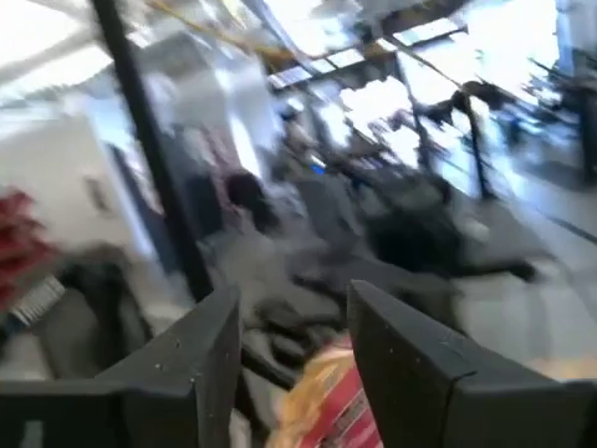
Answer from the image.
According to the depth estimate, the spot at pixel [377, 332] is 87 millimeters from the camera.
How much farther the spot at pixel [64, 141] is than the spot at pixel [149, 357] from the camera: 3079 millimeters.
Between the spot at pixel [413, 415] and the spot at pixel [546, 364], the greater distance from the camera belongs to the spot at pixel [546, 364].
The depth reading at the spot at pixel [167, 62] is 3606 millimeters.
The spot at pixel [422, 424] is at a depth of 70 millimeters.
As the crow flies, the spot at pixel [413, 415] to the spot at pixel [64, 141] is 3710 millimeters.
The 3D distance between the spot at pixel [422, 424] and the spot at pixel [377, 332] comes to 20 millimeters.
